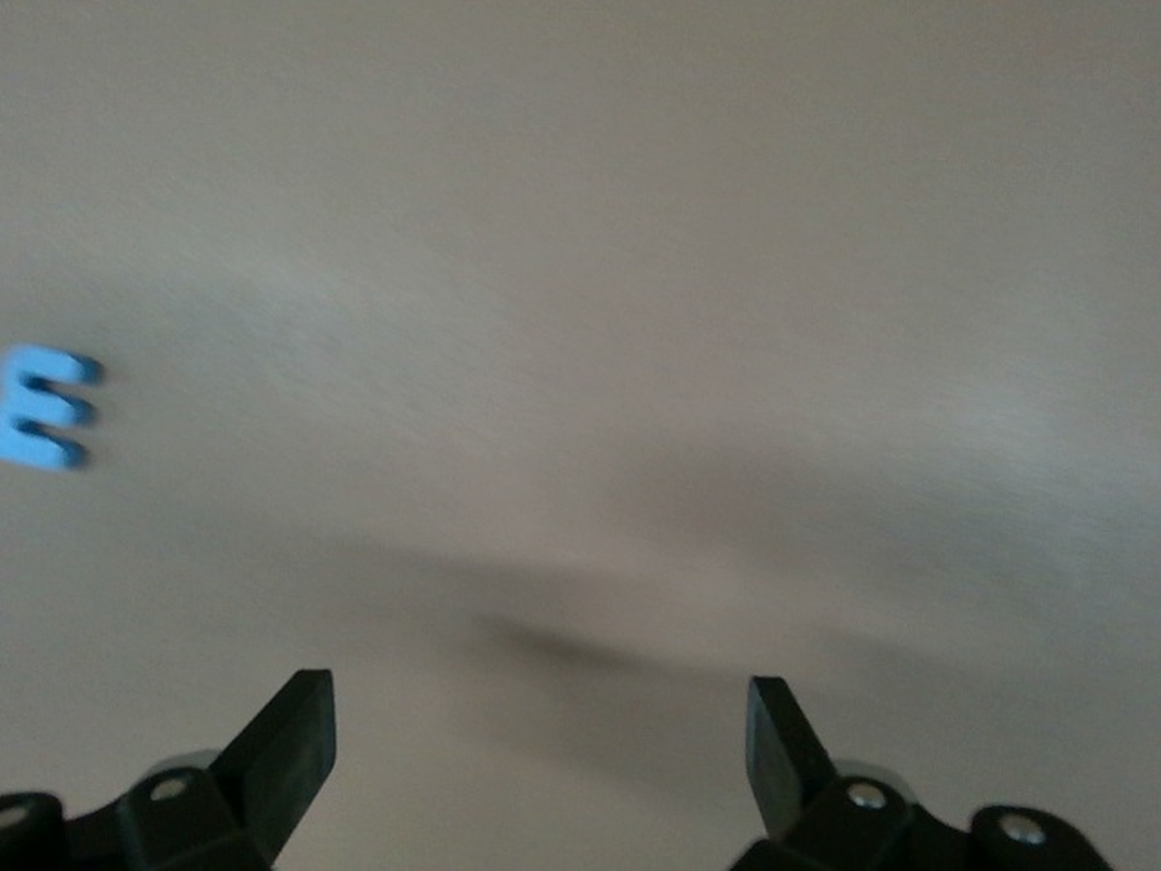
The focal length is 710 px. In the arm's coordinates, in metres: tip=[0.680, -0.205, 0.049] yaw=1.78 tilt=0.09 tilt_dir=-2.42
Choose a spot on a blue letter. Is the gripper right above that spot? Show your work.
Blue letter: pixel (46, 407)
Going straight down, the gripper lands at: (560, 641)
Offset right in the picture ≈ -0.159 m
Offset up in the picture ≈ 0.076 m
Picture right, in the arm's axes = (cos(yaw), sin(yaw)) = (cos(1.78), sin(1.78)) = (-0.208, 0.978)
Picture up, in the arm's axes = (-sin(yaw), cos(yaw)) = (-0.978, -0.208)
Move = offset right · picture right + offset up · picture up = -0.159 · (-0.208, 0.978) + 0.076 · (-0.978, -0.208) = (-0.041, -0.171) m
New position = tip + move = (0.680, -0.205) + (-0.041, -0.171) = (0.639, -0.376) m
Length of the move = √((-0.041)² + (-0.171)²) = 0.176 m
Lined up (within 0.02 m)? 0.176 ≥ 0.02, so no
